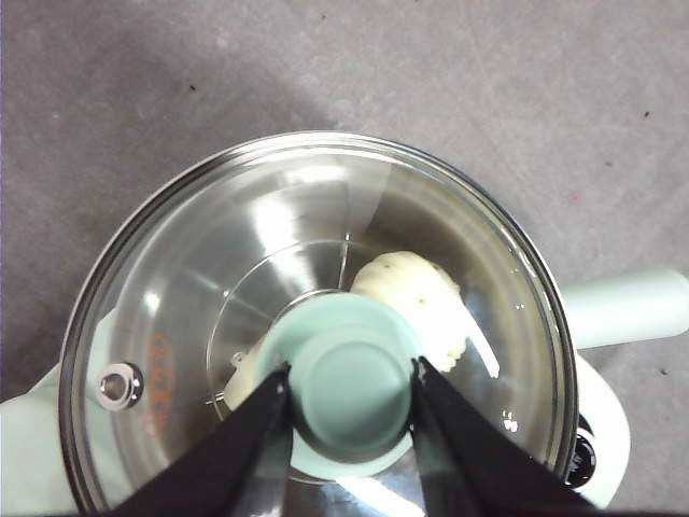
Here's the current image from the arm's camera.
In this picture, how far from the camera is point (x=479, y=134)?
~0.343 m
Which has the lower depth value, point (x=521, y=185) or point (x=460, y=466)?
point (x=460, y=466)
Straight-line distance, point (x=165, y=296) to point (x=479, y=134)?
~0.254 m
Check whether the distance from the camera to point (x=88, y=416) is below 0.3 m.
yep
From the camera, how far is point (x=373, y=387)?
~0.108 m
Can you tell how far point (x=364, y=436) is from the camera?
~0.106 m
